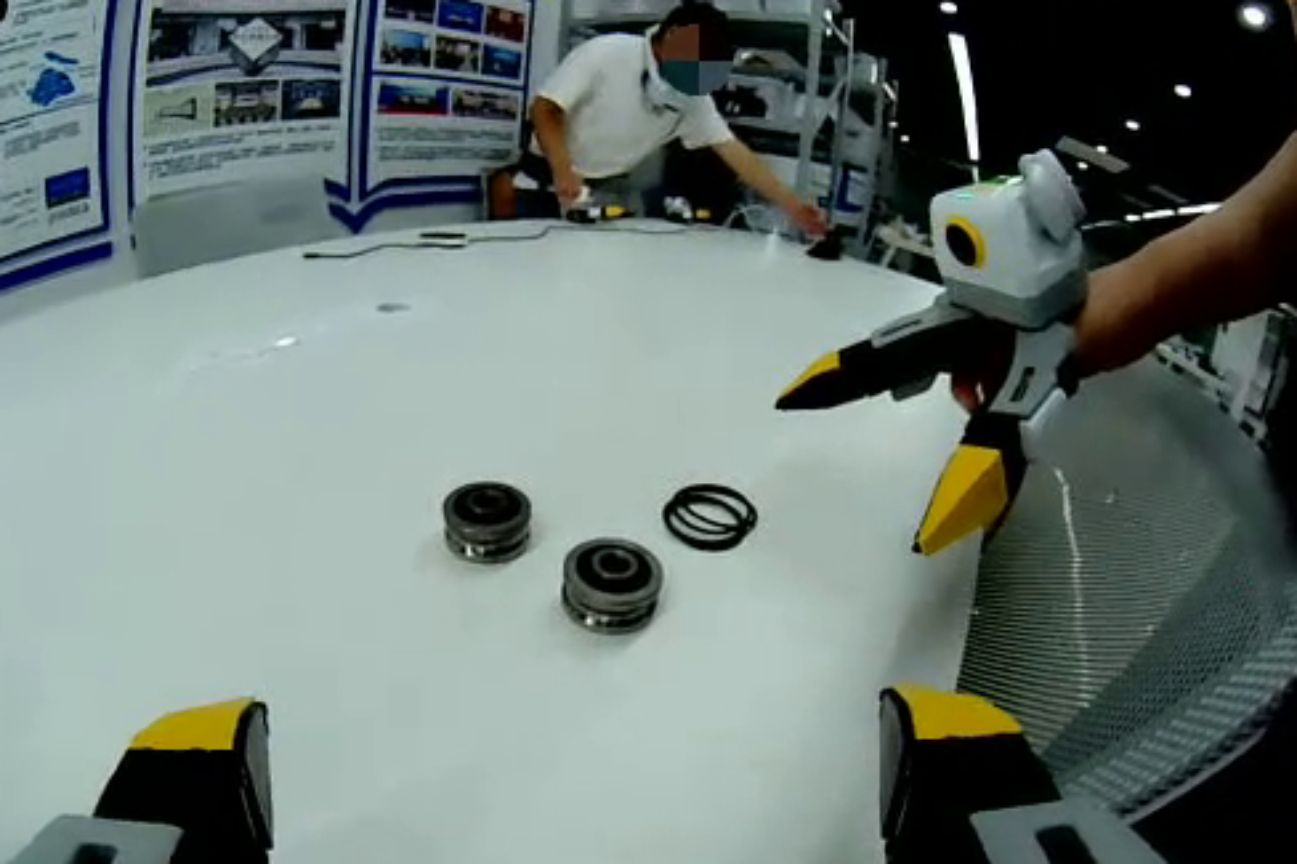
<question>Not the length, the width: how wide is one of the wheels? Give it in cm. Tell me briefly.</question>
<answer>3.9 cm, roughly.</answer>
<question>Which is farther from the spot the photo was taken from, the person or the wheels? Tell me briefly.</question>
<answer>The person, by depth.</answer>
